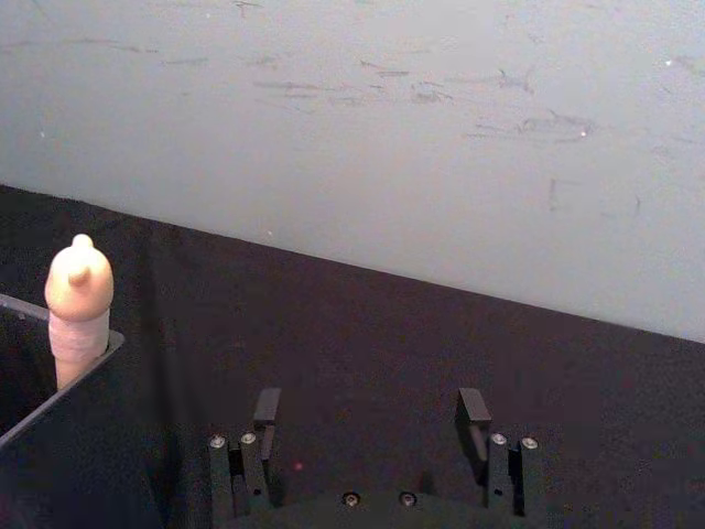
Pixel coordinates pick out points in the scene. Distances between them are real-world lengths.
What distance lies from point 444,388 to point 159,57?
0.38m

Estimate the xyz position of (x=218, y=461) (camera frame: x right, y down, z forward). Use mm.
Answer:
(-40, 59, 130)

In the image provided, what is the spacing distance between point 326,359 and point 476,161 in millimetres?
199

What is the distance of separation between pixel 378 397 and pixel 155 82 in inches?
14.01

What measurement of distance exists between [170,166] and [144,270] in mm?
122

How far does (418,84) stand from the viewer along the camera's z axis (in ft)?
1.12

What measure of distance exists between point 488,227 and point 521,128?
8.6 cm

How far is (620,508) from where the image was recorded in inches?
9.30

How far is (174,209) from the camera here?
1.575 ft

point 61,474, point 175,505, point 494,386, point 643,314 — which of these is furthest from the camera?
point 643,314

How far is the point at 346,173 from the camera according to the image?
396mm

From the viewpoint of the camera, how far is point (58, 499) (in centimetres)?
13.5

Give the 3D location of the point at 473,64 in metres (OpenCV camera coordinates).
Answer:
(0.092, -0.150, 0.322)

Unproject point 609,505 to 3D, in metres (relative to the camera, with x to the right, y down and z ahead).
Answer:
(0.143, 0.133, 0.237)

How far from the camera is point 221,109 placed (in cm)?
40.4

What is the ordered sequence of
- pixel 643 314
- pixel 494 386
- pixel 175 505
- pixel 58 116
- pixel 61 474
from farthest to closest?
pixel 58 116 > pixel 643 314 > pixel 494 386 > pixel 175 505 > pixel 61 474

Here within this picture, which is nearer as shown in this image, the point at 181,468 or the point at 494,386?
the point at 181,468

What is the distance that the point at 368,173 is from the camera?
1.276 ft

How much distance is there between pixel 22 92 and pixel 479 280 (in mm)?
524

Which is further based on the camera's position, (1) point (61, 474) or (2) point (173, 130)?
(2) point (173, 130)

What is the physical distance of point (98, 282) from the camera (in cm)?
12.2

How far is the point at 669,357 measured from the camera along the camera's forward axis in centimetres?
34.2

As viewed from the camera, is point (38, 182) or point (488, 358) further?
point (38, 182)
